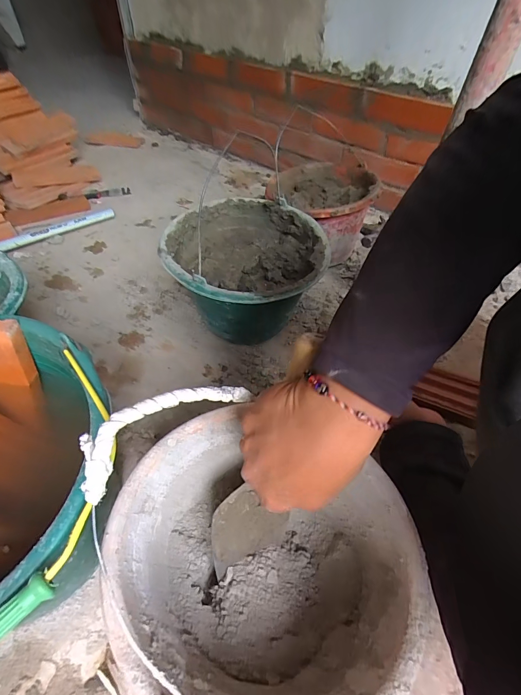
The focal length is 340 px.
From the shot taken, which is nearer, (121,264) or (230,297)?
(230,297)

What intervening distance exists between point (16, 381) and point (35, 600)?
0.813 ft

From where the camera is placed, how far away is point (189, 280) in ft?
1.603

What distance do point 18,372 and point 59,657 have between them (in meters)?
0.300

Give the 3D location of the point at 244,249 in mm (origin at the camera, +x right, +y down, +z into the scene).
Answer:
(-30, -181, 627)

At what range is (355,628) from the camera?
294mm

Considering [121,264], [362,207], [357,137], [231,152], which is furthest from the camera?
[231,152]

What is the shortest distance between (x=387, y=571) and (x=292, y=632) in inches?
4.23

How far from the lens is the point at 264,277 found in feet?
1.946

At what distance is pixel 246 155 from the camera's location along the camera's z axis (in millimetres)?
1243

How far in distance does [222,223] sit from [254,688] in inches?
25.24

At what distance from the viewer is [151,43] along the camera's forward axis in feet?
3.928

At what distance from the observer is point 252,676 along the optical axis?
0.922 feet

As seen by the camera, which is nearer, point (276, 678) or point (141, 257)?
point (276, 678)

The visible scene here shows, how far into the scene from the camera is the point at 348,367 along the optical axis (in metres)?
0.199

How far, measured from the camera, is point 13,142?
3.390 ft

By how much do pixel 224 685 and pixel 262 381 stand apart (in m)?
0.382

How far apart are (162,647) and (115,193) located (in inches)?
44.58

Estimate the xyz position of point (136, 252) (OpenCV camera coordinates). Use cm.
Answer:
(-30.6, -23.5, 83.8)

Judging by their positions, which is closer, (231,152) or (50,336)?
(50,336)

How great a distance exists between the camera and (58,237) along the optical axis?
0.865 m

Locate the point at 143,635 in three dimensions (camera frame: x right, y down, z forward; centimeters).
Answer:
(-8.4, 20.8, 24.6)

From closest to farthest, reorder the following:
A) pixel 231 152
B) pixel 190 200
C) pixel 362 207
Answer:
pixel 362 207
pixel 190 200
pixel 231 152
